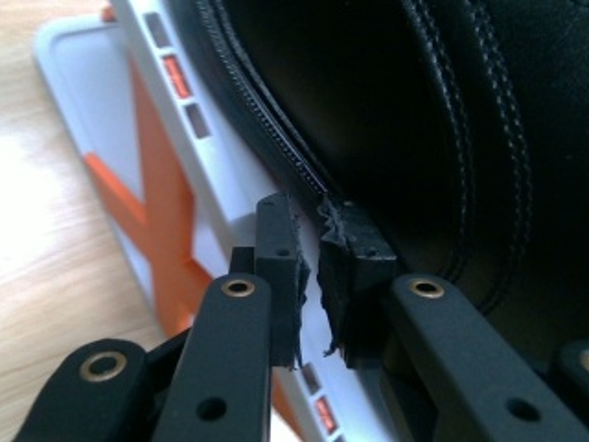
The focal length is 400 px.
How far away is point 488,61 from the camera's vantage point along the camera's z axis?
8.7 cm

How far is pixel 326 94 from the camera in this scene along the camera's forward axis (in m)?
0.109

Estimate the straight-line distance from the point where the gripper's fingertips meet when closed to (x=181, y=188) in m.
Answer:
0.048

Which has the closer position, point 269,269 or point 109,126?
point 269,269

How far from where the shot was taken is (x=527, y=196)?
0.082 meters

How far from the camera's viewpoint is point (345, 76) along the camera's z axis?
10.4 cm

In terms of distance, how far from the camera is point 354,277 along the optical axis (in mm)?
79

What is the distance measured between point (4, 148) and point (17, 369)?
0.422ft

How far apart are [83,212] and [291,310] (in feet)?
0.691

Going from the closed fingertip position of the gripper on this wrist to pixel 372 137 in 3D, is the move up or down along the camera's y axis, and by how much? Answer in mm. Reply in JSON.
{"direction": "up", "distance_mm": 24}

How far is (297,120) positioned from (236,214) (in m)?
0.029

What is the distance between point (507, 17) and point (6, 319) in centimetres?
26.6

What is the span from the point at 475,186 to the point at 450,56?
29mm

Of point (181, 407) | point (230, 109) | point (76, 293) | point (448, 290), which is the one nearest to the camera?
point (181, 407)

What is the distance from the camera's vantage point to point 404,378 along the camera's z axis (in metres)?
0.074

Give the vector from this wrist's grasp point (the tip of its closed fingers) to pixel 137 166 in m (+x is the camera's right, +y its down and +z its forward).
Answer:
(-0.104, -0.037, 0.140)

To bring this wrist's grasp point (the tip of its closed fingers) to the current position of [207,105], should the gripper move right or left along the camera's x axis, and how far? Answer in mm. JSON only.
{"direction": "left", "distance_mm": 26}

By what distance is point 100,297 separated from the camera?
24.4 centimetres

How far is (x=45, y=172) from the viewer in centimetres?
23.2

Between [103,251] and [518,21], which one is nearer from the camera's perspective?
[518,21]

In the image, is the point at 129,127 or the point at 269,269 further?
the point at 129,127

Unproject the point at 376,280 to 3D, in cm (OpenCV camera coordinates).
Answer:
(1.6, 1.2, 8.0)

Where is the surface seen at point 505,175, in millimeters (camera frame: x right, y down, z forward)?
(42, -9, 82)

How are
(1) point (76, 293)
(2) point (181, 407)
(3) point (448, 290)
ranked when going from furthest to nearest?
(1) point (76, 293) > (3) point (448, 290) > (2) point (181, 407)

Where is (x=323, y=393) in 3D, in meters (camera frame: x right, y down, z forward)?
(0.008, 0.052, 0.122)

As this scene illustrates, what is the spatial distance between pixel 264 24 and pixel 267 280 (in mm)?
73

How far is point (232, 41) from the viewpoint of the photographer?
0.110 m
